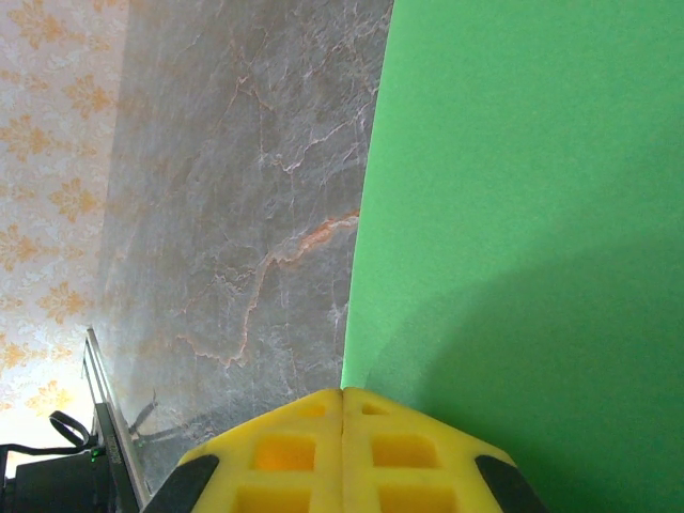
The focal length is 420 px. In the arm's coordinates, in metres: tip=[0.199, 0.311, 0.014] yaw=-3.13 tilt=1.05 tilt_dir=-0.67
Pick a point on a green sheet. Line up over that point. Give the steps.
Green sheet: pixel (516, 307)
Going straight down, the gripper lands at: (382, 403)
Offset right in the picture: about 0.036 m
Offset up in the picture: about 0.024 m
Picture right, in the arm's axes = (cos(yaw), sin(yaw)) = (cos(-3.13), sin(-3.13)) = (-1.000, -0.012)
Picture up, in the arm's axes = (-sin(yaw), cos(yaw)) = (0.012, -1.000)
Move = offset right * picture right + offset up * picture up = 0.036 * (-1.000, -0.012) + 0.024 * (0.012, -1.000) = (-0.036, -0.024) m
Goal = tip + move = (0.199, 0.311) + (-0.036, -0.024) = (0.163, 0.287) m
Distance to move = sqrt((-0.036)^2 + (-0.024)^2) = 0.043 m
Lined up before moving (within 0.02 m)? 0.043 >= 0.02, so no
